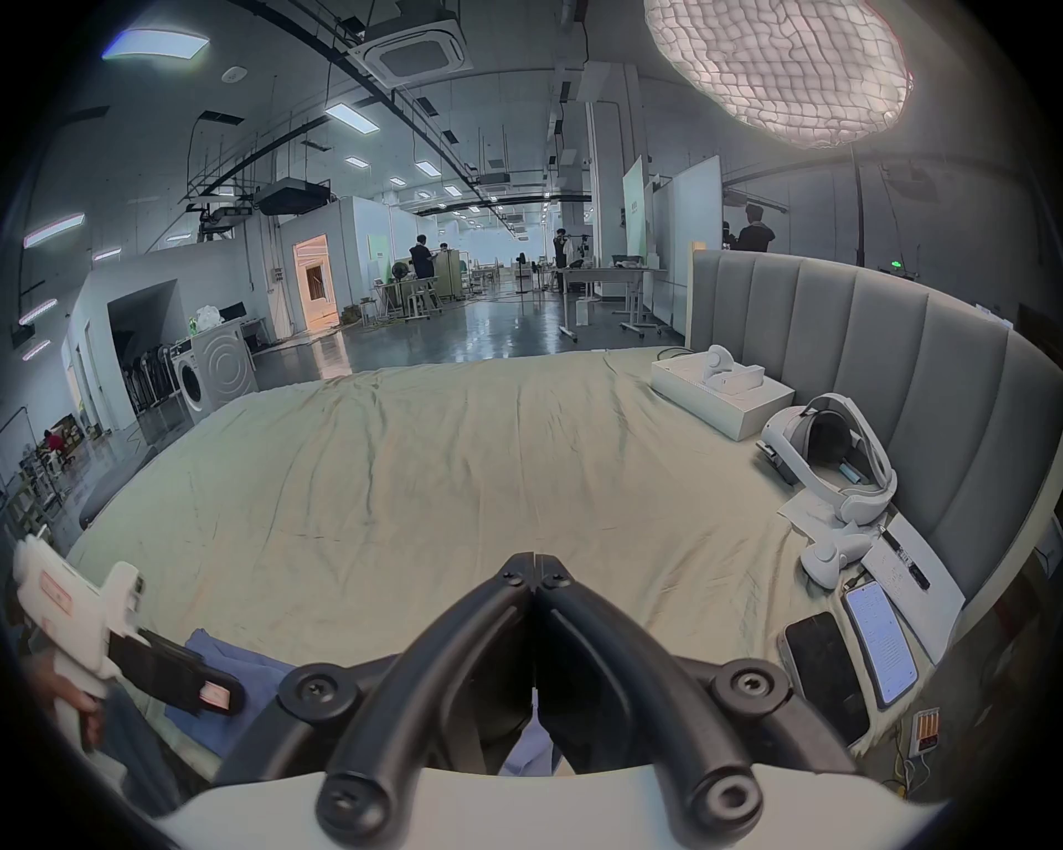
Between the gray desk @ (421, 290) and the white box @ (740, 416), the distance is 618.4 cm.
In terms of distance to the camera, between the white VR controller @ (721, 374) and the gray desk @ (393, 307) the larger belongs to the gray desk.
